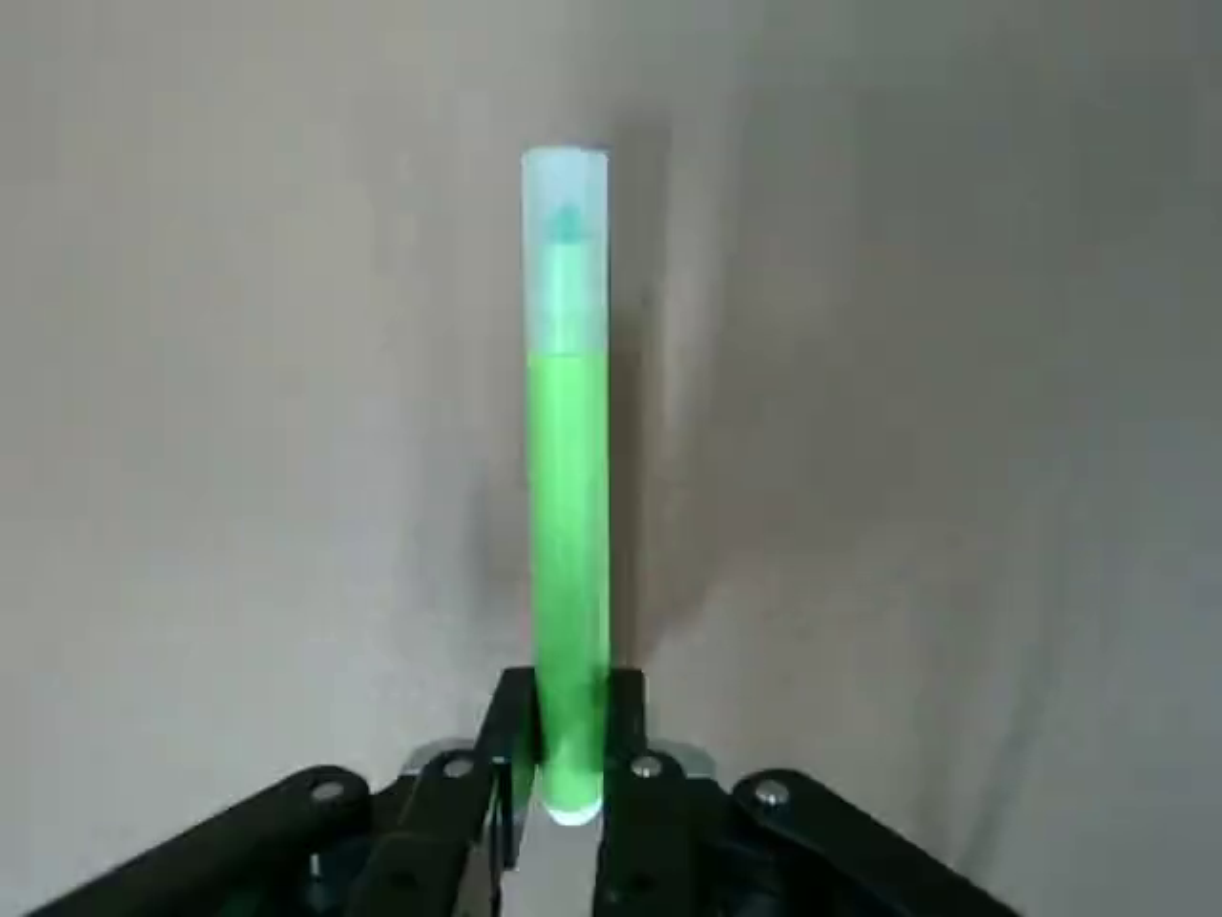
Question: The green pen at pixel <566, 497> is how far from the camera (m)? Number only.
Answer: 0.134

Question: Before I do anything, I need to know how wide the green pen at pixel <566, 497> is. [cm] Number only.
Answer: 1.5

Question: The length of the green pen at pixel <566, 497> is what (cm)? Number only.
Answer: 12.7

